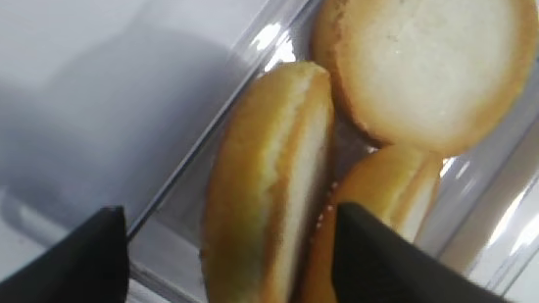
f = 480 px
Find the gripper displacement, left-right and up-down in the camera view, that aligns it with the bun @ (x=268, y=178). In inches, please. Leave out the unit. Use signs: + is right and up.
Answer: (0.4, 0.7)
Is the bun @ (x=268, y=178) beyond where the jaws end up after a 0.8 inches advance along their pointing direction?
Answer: nope
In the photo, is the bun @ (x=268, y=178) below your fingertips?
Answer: nope
